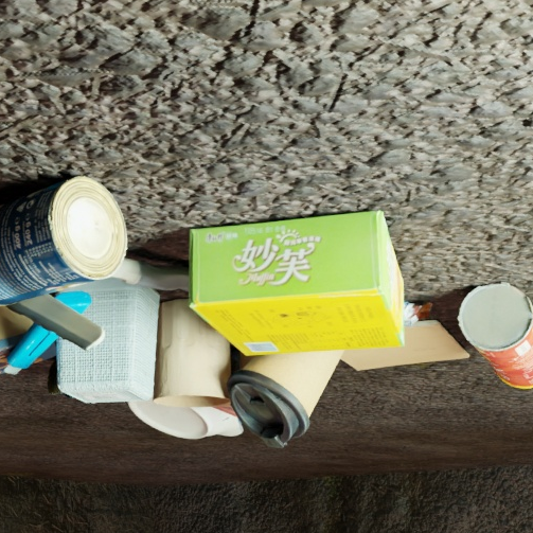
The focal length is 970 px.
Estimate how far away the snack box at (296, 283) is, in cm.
84.8
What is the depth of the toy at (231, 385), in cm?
126.1
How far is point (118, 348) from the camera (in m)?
0.913
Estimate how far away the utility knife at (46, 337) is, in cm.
92.5
